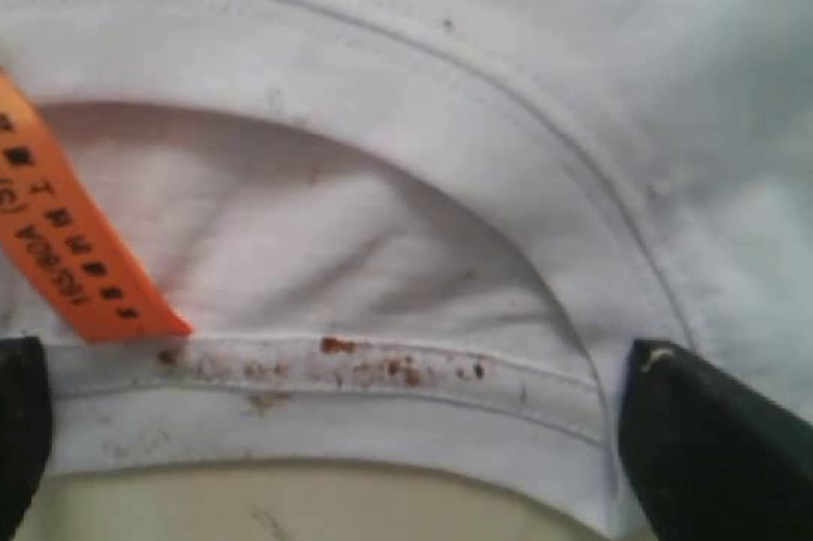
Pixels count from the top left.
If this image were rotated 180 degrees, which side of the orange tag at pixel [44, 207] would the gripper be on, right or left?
left
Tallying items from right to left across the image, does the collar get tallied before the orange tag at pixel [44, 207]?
yes
